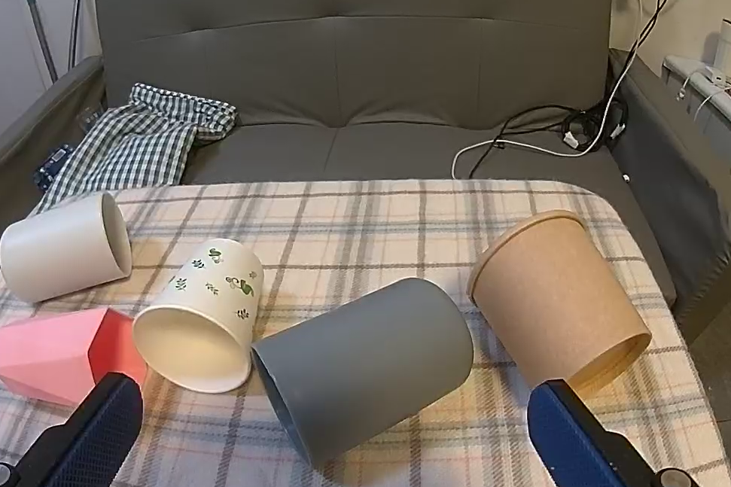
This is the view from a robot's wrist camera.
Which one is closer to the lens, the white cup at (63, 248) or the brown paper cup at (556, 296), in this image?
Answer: brown paper cup
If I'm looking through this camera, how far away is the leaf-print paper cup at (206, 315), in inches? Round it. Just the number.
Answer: 9
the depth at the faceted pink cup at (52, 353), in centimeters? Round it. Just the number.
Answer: 23
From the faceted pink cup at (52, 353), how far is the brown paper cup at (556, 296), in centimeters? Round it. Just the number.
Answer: 28
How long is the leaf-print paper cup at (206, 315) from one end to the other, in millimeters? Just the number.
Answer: 96
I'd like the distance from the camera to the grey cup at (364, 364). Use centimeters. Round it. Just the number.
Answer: 21
